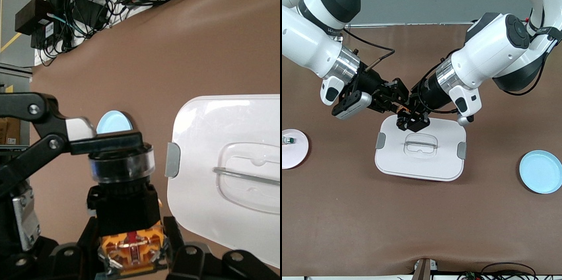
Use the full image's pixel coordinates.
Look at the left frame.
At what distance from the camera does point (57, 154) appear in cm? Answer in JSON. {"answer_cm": 15.0}
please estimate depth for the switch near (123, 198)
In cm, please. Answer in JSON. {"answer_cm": 13.3}
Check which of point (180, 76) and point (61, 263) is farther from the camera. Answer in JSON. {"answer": "point (180, 76)"}
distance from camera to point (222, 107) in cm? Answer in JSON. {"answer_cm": 40.2}
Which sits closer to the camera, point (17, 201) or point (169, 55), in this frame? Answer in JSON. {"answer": "point (17, 201)"}
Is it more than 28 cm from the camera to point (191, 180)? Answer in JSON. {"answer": true}
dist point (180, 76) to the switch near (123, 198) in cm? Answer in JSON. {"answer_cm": 56.4}
